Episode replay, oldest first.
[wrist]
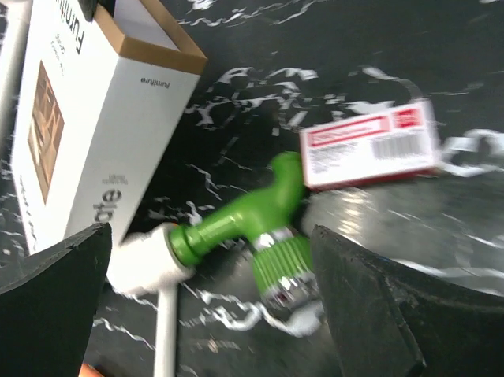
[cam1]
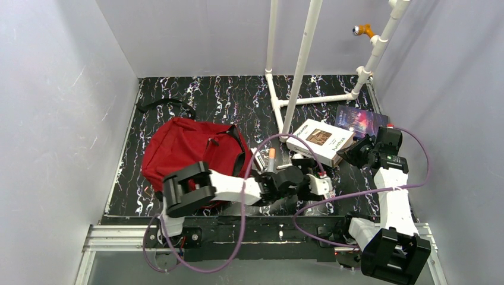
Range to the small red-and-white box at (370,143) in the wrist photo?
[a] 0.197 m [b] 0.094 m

a

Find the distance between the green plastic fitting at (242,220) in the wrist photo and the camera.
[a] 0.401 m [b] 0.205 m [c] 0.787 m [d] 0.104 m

b

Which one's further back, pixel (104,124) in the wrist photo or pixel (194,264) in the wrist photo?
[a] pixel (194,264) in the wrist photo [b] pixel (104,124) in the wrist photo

a

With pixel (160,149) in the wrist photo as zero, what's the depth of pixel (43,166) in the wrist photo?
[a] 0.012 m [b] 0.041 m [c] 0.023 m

b

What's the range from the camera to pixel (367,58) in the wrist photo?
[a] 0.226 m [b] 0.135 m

a

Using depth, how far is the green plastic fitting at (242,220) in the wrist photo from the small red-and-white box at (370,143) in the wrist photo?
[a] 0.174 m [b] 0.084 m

b

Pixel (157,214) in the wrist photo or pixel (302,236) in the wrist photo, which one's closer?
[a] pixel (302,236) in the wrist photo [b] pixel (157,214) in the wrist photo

a

